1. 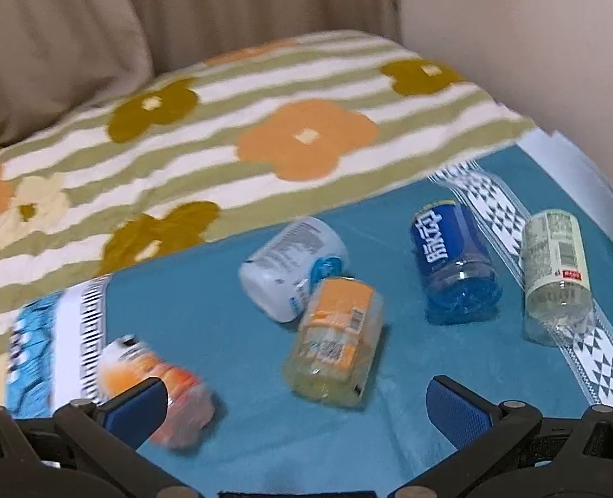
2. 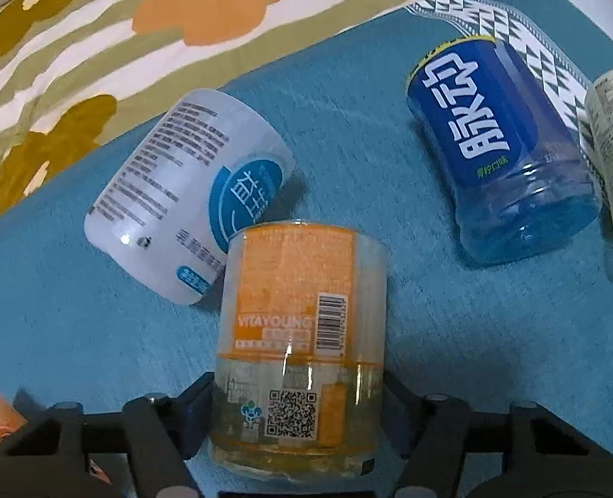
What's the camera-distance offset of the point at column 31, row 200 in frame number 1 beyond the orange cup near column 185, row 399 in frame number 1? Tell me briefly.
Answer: 23.5 inches.
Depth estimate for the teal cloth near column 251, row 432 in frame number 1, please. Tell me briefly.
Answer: Roughly 11.1 inches.
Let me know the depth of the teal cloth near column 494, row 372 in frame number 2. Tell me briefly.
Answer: Estimated at 6.3 inches.
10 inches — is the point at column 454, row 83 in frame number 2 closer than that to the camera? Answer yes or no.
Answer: yes
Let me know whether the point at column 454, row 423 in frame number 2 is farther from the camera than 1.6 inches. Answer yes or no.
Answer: yes
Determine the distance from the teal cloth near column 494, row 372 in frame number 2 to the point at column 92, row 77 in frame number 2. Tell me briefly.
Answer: Roughly 24.0 inches in a straight line.
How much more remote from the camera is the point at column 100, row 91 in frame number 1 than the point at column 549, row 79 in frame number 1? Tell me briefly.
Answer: Looks like 13.3 inches.
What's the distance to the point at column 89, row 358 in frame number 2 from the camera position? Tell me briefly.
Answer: Looks like 6.9 inches.
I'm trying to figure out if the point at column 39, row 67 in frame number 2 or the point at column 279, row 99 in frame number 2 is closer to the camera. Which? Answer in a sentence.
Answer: The point at column 279, row 99 in frame number 2 is in front.
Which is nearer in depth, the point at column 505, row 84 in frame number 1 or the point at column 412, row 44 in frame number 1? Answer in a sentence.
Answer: The nearer one is the point at column 505, row 84 in frame number 1.
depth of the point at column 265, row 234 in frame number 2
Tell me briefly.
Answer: Depth: 5.0 inches.
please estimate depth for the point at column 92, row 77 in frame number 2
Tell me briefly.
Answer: Approximately 19.7 inches.
